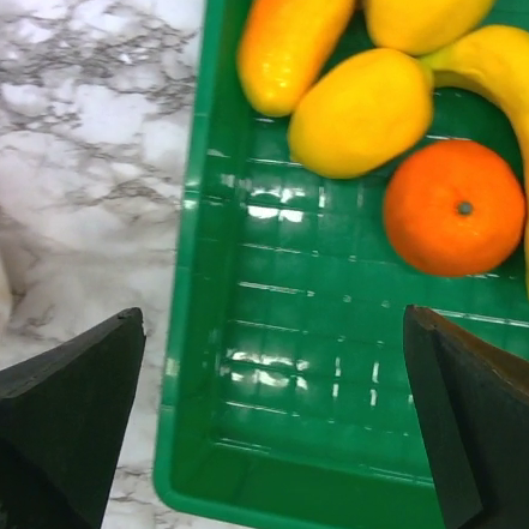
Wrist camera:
[request] which direction should the gripper slide sideways so it gets farther from the orange fruit located at x=454, y=200? Format: JSON
[reply] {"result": "left"}
[request] is the gripper on target to within 1 cm relative to the orange-yellow fruit located at x=302, y=8? Format: JSON
[reply] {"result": false}
[request] Horizontal direction for moving the orange-yellow fruit located at x=302, y=8 to the yellow fruit located at x=499, y=62? (left/right)
Format: JSON
[reply] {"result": "right"}
